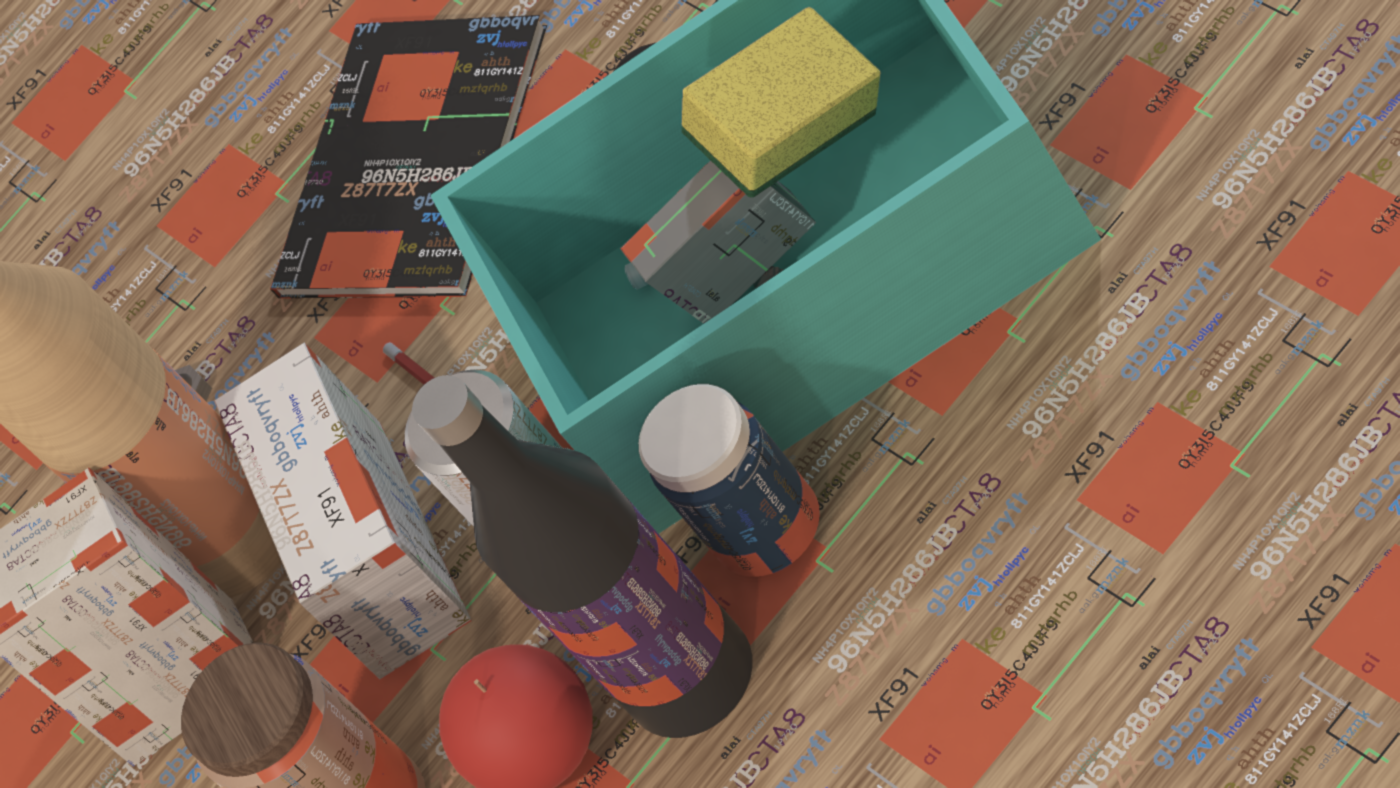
How far is the book at (402, 153) from me, looking through this camera (feet)? Digits only.
7.9

dist the box at (715, 241) to the spot at pixel (888, 579) (feet)? Digits only.
0.7

What distance is the bottle at (592, 569) from the camera at (feet)? Digits only.
6.5

How far apart, point to point, are the bottle at (592, 569) and the spot at pixel (662, 442) (feet)? Digits only.
0.4

